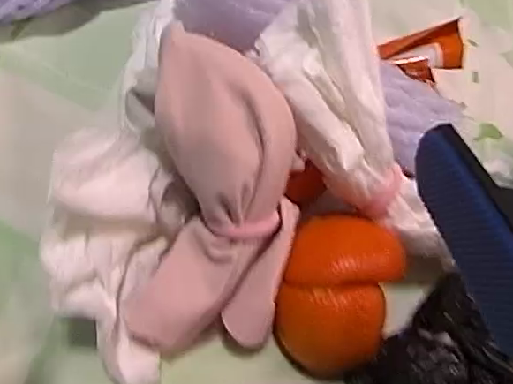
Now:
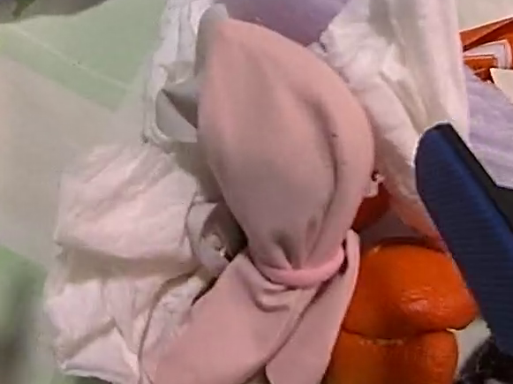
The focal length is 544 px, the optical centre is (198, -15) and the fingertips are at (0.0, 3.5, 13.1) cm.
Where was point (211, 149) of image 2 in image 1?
[166, 132]
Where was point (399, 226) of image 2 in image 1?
[334, 200]
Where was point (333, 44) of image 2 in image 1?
[265, 49]
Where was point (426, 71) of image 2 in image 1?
[341, 68]
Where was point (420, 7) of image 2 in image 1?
[333, 17]
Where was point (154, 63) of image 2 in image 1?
[127, 70]
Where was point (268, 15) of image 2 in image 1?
[216, 28]
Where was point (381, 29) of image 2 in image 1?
[306, 36]
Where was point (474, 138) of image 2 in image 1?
[397, 125]
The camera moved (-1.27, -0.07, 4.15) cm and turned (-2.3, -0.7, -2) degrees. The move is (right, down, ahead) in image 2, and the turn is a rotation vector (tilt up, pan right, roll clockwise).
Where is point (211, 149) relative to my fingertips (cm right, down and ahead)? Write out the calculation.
In image 1: (166, 132)
Lens distortion: small
With the camera's turn undone = (166, 132) rotated by (2.3, 0.7, 2) degrees = (168, 108)
Parallax in x = 168 - 211 = -43 px
Pixels from centre = 168 - 198 = -30 px
Depth = (focal length * move right - pixels from centre * move ahead) / parallax = (544 * (-1.27) - (-30) * 4.15) / (-43) = (-690.88 - (-124.5)) / (-43) = -566.38 / (-43) = 13.2 cm
Right of the camera = (x - centre x) * depth / focal length = (211 - 198) * 13.2 / 544 = 0.3 cm
Down from the camera = (y - centre y) * depth / focal length = (149 - (-15)) * 13.2 / 544 = 4.0 cm
From the fingertips = (right, down, depth) - fingertips = (0.3, 4.0, 13.2) - (0.0, 3.5, 13.1) = (0.3, 0.5, 0.1) cm
Would the fingertips close on that exact spot? yes
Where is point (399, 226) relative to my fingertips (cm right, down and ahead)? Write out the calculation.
In image 1: (334, 200)
Lens distortion: too large to triangulate
Depth by eye ≈ 14.6 cm
Right of the camera ≈ 6.1 cm
Down from the camera ≈ 7.4 cm
From the fingertips = (right, down, depth) - fingertips = (6.1, 7.4, 14.6) - (0.0, 3.5, 13.1) = (6.1, 3.9, 1.5) cm
Would the fingertips close on that exact spot? no
